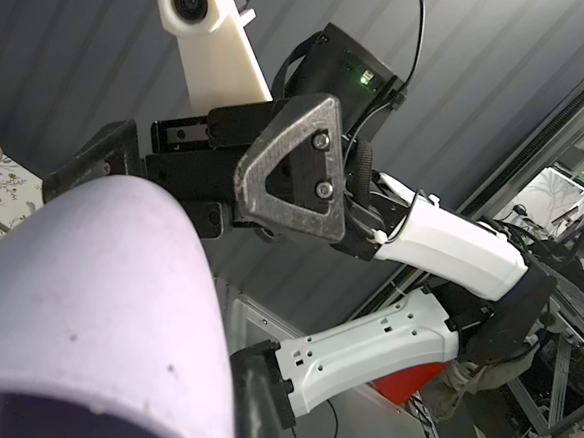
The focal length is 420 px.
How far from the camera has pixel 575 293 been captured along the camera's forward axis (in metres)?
0.755

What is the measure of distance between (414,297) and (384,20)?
0.374m

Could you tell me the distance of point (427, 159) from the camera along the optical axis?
732 mm

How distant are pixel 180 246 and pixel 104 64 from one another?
2.057 ft

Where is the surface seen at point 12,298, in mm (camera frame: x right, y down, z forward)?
(-45, 12, 63)

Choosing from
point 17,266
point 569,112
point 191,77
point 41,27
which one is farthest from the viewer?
point 569,112

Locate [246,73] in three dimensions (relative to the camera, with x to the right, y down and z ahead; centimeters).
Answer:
(-2.6, -7.5, 22.0)

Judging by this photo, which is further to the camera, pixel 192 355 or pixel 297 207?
pixel 297 207

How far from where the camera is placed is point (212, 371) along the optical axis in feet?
0.259

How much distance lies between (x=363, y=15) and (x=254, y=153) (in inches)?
21.25

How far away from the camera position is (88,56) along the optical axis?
606 mm

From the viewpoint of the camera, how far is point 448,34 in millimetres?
640

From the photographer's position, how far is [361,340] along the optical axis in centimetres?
49.8

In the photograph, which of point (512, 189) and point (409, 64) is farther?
point (512, 189)

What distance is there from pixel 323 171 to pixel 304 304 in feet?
2.216

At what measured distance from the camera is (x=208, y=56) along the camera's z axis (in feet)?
0.709

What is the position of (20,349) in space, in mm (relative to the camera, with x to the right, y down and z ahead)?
(-38, 17, 56)

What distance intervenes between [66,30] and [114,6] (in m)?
0.087

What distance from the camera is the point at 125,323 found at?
68 millimetres

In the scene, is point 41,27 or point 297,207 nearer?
point 297,207

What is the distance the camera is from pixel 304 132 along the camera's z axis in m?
0.185

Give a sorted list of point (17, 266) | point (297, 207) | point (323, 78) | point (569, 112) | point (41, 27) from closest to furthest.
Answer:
point (17, 266)
point (297, 207)
point (323, 78)
point (41, 27)
point (569, 112)

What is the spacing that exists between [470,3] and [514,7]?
6.3cm
